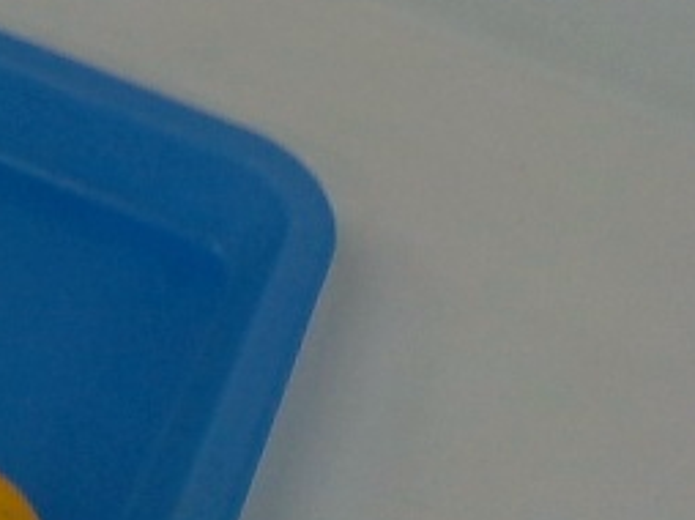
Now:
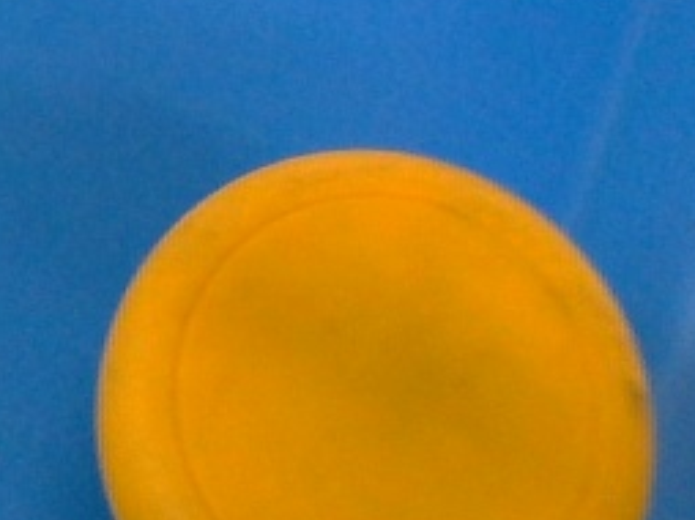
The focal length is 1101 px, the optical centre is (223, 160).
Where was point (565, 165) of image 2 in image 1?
[127, 484]
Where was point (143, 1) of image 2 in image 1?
out of view
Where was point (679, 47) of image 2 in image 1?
[192, 408]
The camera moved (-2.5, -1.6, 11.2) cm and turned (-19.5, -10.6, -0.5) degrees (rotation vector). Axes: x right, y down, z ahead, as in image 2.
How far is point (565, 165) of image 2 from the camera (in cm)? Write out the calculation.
Same point in image 1: (127, 484)
Lens distortion: small
With the camera's turn undone = (127, 484) rotated by (19.5, 10.6, 0.5) degrees = (332, 100)
Shift in x = 332 - 565 = -233 px
Pixels from centre = 332 - 223 = 109 px
Depth = (focal length · move right - pixels from centre · move ahead) / shift = (1101 · (-2.5) - 109 · 11.2) / (-233) = (-2752.5 - 1220.8) / (-233) = -3973.3 / (-233) = 17.1 cm
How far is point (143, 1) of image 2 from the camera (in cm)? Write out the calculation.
Same point in image 1: out of view, so can't triangulate
Depth by eye ≈ 17.4 cm
